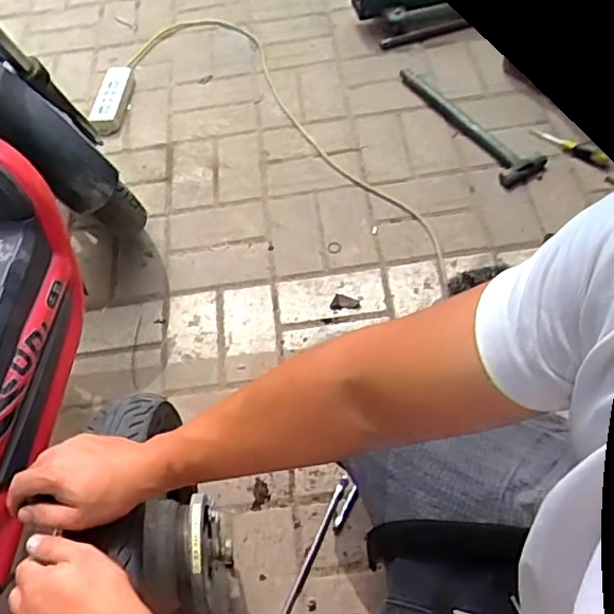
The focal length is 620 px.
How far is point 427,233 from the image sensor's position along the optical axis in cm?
106.5

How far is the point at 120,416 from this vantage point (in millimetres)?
648

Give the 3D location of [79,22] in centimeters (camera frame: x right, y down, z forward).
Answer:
(-56.9, -71.2, 155.8)

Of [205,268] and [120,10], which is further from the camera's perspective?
[120,10]

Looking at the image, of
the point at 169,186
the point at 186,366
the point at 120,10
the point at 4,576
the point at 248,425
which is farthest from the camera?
the point at 120,10

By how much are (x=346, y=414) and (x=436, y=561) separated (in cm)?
18.6

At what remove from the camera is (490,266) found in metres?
0.980

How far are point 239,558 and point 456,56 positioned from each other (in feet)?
3.067

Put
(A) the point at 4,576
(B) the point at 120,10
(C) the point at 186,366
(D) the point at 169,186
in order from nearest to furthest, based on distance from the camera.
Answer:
1. (A) the point at 4,576
2. (C) the point at 186,366
3. (D) the point at 169,186
4. (B) the point at 120,10

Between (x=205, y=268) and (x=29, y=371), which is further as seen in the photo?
(x=205, y=268)

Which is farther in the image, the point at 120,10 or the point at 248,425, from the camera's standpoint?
the point at 120,10

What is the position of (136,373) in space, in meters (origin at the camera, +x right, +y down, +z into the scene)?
(-0.285, 0.110, 1.036)

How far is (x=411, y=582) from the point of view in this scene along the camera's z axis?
53.9 centimetres

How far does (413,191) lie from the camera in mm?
1096

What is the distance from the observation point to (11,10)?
165.5cm

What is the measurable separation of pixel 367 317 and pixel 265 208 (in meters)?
0.301

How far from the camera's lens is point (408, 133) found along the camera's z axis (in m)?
1.120

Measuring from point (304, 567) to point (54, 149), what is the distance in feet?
2.265

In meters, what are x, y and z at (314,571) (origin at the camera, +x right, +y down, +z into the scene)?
(0.011, 0.354, 0.833)

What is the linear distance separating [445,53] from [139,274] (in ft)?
2.290

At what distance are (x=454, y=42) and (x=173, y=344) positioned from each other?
2.478ft

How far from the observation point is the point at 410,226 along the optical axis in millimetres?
1073

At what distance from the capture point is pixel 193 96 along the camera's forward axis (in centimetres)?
132.9
